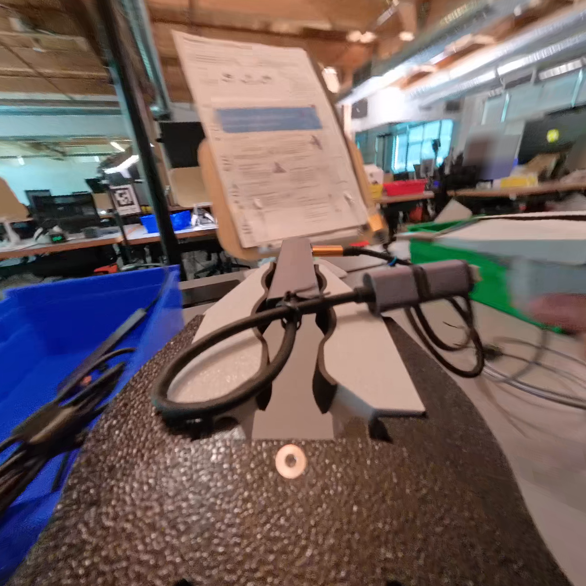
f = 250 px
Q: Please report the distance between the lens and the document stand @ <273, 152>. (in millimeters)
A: Around 475 mm.
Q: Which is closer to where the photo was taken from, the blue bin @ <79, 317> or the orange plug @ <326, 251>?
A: The orange plug.
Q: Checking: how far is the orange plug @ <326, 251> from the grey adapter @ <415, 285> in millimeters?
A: Around 77 mm.
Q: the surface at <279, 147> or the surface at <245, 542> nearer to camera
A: The surface at <245, 542>.
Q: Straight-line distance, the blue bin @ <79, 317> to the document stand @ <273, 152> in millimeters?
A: Around 425 mm.
